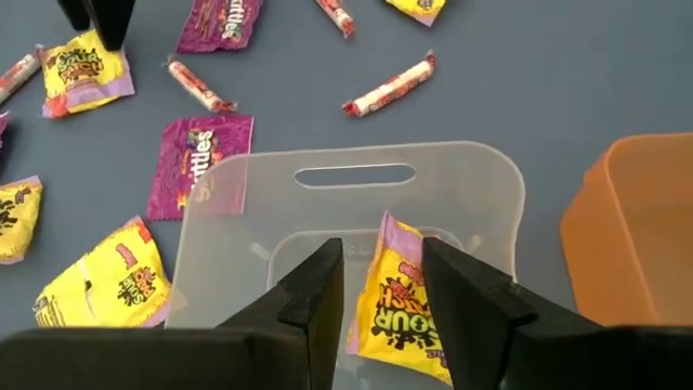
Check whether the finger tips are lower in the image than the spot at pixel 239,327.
No
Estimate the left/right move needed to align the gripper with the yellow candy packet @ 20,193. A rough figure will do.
Left by 0.25 meters
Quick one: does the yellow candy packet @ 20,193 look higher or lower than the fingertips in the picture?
Higher
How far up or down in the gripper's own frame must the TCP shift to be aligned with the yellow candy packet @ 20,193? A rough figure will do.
Down by 0.03 meters
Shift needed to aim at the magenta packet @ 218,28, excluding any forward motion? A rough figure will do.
Left by 0.13 meters and up by 0.09 meters
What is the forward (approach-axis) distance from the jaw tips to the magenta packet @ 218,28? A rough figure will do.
0.24 meters
